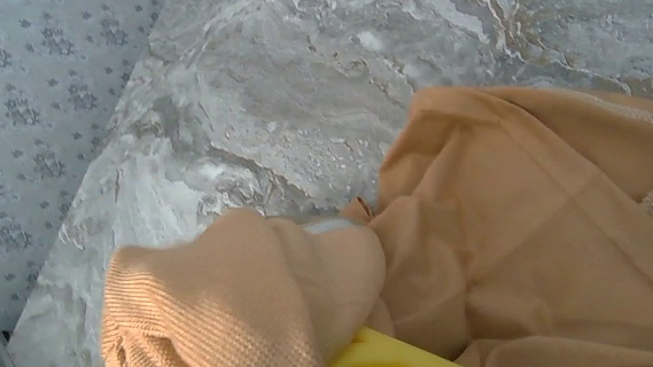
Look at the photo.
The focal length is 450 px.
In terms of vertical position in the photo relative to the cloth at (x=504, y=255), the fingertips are further down.
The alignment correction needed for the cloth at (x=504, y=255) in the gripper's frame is 10.5 centimetres to the right and 6.3 centimetres down.
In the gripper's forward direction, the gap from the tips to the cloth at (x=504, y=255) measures 11.6 centimetres.
